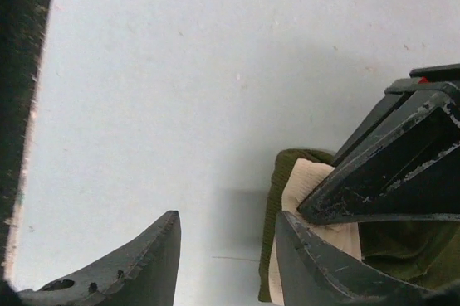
how much further does the gripper need to advance to be level with the olive cloth located at (432, 254)
Answer in meters.
Answer: Around 0.030 meters.
Which way, and how far, should the hand shift sideways to be centered on the olive cloth located at (432, 254) in meters?
Answer: Right: 0.137 meters.
